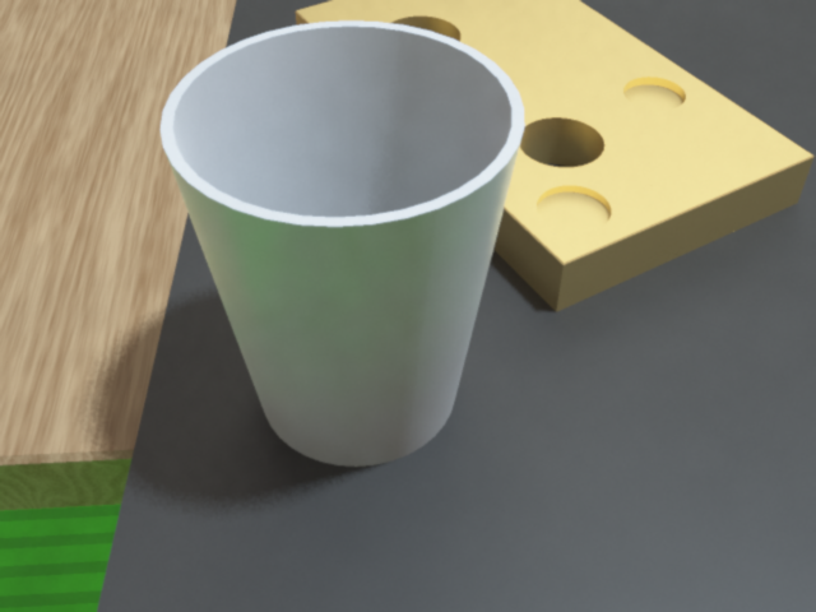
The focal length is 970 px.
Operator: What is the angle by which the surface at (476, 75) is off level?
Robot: 82°
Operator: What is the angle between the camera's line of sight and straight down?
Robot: 45°
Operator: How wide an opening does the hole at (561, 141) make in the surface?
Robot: 3 centimeters
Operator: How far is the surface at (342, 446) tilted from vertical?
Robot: 7°
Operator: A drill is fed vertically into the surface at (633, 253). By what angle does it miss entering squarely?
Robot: 90°
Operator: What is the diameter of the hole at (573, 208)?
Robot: 3 centimeters
